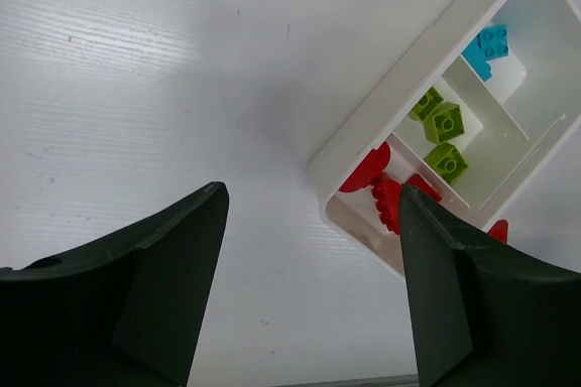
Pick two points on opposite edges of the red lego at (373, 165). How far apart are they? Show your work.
True span ≈ 5.4 cm
Endpoints: (351, 192), (388, 147)
Span in the image = √((388 - 351)² + (192 - 147)²) = 58 px
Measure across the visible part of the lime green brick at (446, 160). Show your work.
True span ≈ 3.9 cm
Endpoints: (434, 148), (461, 175)
Span in the image = √((461 - 434)² + (175 - 148)²) = 38 px
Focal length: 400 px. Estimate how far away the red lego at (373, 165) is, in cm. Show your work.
Distance from the camera = focal length × true span / span in the image = 400 × 5.4 / 58 = 37.2 cm
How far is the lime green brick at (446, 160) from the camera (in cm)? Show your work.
Distance from the camera = focal length × true span / span in the image = 400 × 3.9 / 38 = 41.1 cm
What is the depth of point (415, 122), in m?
0.40
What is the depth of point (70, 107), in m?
0.32
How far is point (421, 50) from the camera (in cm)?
35.6
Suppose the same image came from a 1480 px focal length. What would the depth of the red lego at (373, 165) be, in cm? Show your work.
Distance from the camera = focal length × true span / span in the image = 1480 × 5.4 / 58 = 137.8 cm
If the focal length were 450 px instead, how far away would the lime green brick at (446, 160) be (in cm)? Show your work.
Distance from the camera = focal length × true span / span in the image = 450 × 3.9 / 38 = 46.2 cm
